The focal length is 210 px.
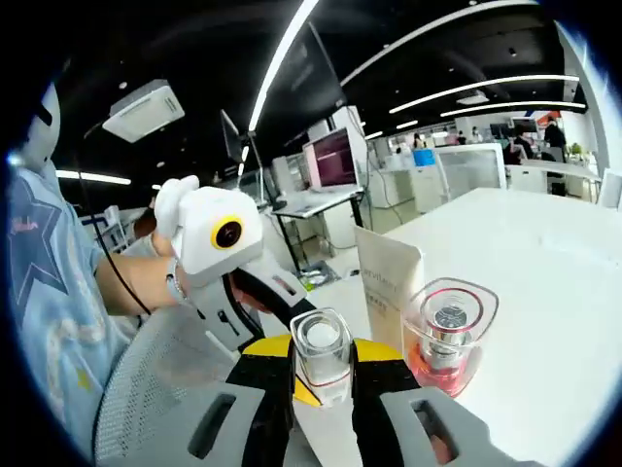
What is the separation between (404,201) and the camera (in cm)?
360.5

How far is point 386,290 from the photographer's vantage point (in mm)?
112

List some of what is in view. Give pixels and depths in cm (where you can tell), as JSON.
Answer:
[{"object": "clear-capped red bottle", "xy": [447, 336]}, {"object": "cream tube", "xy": [390, 283], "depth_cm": 10.7}]

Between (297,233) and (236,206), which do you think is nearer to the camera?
(236,206)

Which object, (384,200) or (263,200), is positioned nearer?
(263,200)

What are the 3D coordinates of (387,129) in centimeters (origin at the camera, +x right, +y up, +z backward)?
(159.2, 284.0, -442.9)

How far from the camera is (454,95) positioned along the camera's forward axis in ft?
10.720

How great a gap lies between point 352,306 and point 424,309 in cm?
27.9

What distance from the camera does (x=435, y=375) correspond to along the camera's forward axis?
7.3cm

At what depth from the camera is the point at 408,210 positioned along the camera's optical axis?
3266 millimetres

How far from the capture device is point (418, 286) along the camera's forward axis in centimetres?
8.9

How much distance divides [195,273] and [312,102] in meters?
0.722

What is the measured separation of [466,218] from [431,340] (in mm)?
648

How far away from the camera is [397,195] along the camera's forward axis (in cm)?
356.6

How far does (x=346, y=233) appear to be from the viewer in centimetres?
215.4

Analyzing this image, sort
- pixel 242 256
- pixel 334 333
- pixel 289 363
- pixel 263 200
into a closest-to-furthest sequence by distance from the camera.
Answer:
pixel 289 363 < pixel 334 333 < pixel 242 256 < pixel 263 200

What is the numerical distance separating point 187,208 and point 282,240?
1733 mm

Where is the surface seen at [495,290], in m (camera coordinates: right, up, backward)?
(0.285, -0.079, -0.247)
